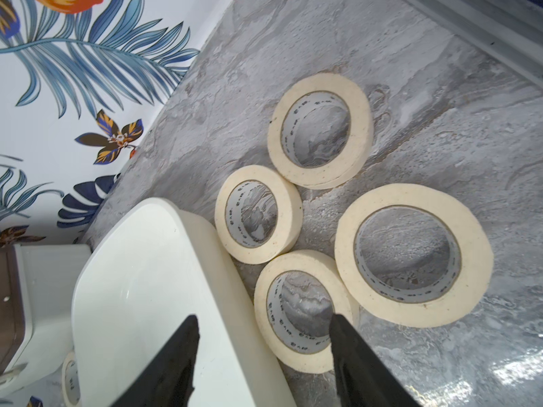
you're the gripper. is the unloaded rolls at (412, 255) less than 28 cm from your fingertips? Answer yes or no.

Yes.

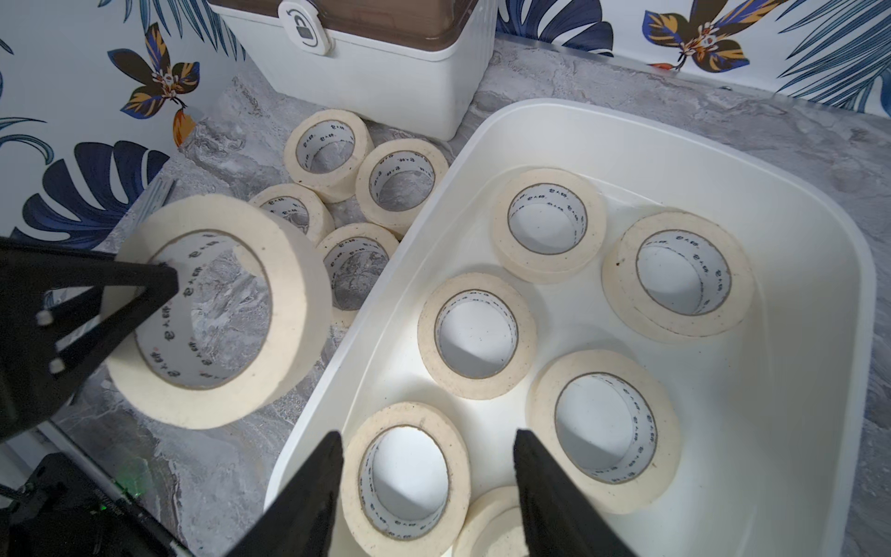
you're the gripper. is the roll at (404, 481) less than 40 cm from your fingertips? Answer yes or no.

Yes.

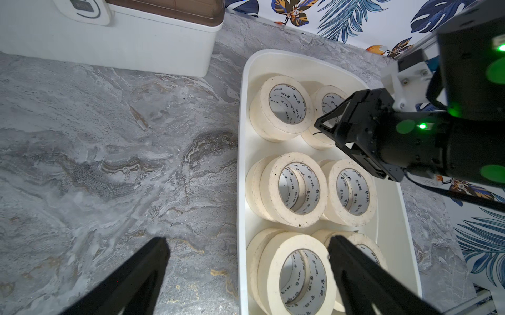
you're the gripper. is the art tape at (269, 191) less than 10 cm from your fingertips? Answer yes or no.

No.

